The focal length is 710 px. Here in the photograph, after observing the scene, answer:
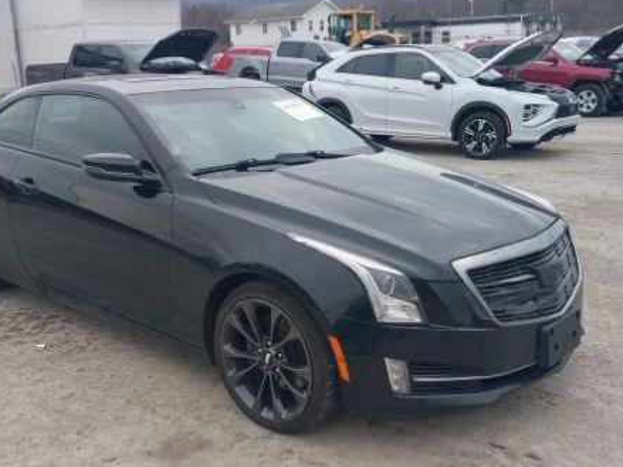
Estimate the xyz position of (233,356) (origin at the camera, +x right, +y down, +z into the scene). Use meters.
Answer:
(-0.38, 0.60, 3.41)

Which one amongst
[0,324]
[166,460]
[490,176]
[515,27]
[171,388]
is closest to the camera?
[166,460]

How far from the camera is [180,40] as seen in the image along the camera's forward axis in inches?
523

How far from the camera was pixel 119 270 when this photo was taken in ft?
12.5

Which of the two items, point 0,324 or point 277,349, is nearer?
point 277,349

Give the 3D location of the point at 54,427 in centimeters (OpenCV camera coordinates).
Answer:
(-124, 94, 337)

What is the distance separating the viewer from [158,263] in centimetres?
361

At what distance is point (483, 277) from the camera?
10.1 ft

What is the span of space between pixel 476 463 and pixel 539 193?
19.4ft

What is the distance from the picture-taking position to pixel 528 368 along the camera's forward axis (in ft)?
10.6

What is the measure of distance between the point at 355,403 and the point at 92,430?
129 cm

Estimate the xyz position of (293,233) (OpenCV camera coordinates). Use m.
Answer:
(-0.08, 0.00, 3.17)

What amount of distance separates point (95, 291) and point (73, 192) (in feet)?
1.94

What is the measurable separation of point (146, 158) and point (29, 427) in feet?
4.87

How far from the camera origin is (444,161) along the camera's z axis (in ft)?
35.4

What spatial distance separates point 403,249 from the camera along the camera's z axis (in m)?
3.07

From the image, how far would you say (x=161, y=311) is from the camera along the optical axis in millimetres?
3662

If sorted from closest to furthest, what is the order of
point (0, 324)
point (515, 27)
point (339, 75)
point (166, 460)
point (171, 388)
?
1. point (166, 460)
2. point (171, 388)
3. point (0, 324)
4. point (339, 75)
5. point (515, 27)

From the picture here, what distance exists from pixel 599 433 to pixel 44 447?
256cm

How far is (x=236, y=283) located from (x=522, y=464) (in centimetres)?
150

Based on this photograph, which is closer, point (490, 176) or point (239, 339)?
point (239, 339)

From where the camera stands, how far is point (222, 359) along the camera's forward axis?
3.46 meters
